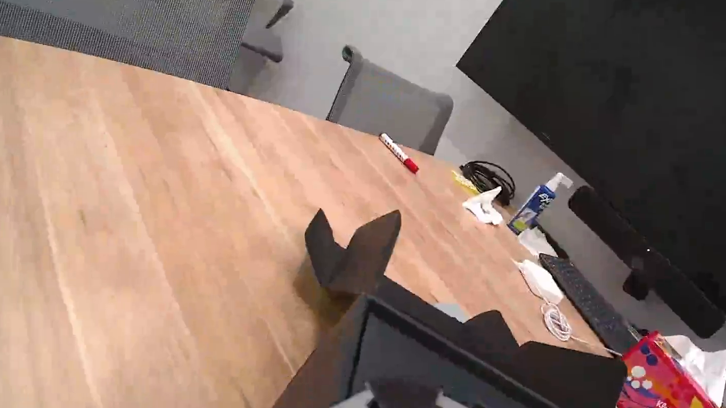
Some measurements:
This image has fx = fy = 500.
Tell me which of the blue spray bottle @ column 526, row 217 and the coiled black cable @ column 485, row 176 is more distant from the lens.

The coiled black cable.

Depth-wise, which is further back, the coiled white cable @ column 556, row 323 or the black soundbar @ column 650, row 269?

The black soundbar.

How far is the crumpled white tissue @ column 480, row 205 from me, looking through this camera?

119.9 cm.

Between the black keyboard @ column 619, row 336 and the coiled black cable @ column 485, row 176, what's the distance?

63.2 cm.

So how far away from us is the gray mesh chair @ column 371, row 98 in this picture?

113.9 cm.

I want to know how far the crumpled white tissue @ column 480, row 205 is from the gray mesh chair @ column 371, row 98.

36.2 cm.

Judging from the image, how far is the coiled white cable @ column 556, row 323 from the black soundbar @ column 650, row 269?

36.9 cm.

